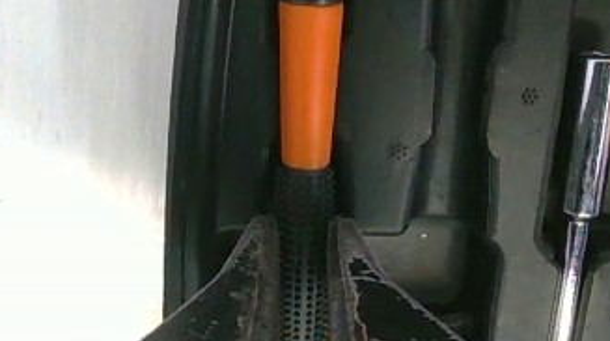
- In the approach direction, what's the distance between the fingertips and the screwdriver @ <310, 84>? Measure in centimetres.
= 0.9
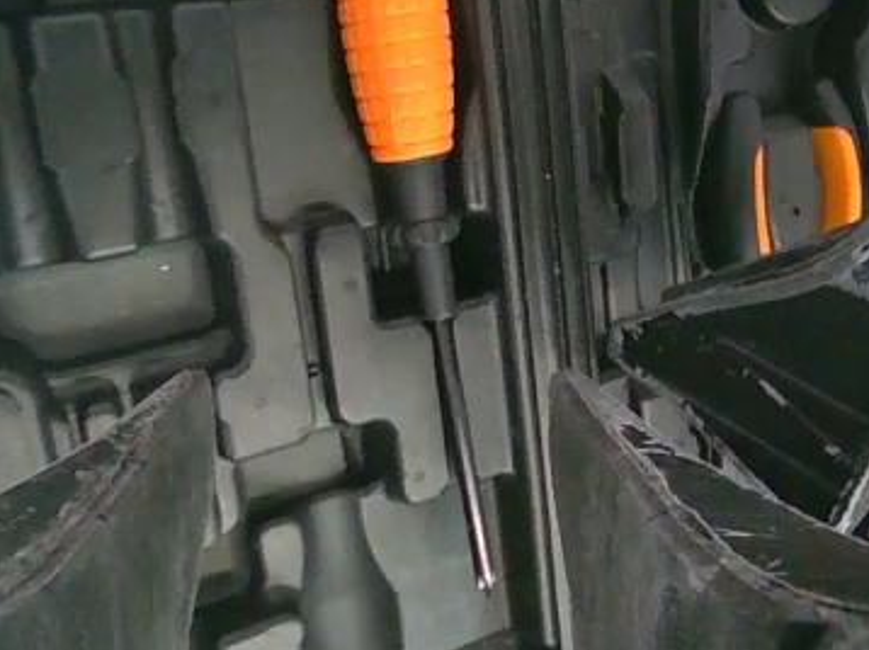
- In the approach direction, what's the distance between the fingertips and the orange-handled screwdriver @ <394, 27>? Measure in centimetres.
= 11.2
